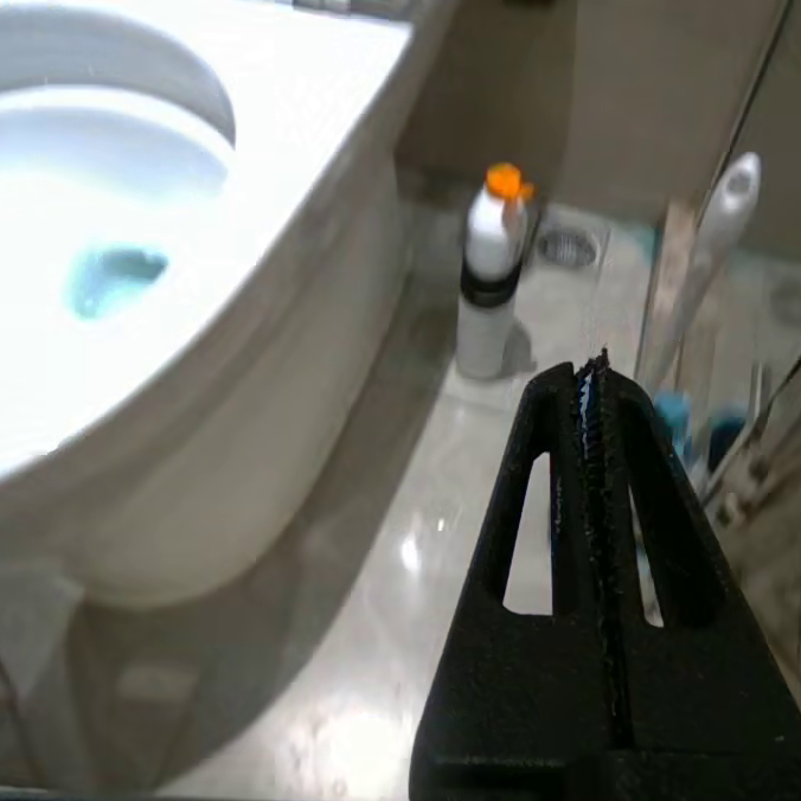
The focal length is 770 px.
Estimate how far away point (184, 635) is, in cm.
71.7
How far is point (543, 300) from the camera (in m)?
0.975
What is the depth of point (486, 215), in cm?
70.6
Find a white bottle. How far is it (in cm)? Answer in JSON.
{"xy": [499, 209], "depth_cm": 69.8}
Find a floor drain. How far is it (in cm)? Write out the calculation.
Pixel: (568, 247)
Endpoints: (538, 243), (597, 253)
Span in the image = √((597 - 538)² + (253 - 243)²) = 60 px
Real span ≈ 7.9 cm
Depth = focal length · real span / span in the image = 770 · 7.9 / 60 = 101.4 cm
